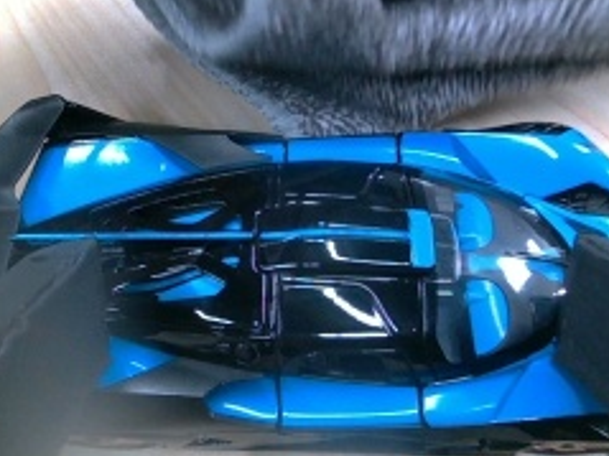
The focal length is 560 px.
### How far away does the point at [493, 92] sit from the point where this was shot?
14.9 cm

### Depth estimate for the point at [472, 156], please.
11.8 cm

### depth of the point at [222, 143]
11.8 cm

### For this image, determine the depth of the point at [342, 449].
11.0 cm

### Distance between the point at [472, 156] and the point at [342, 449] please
6.6 cm

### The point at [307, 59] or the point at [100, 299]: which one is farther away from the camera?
The point at [307, 59]

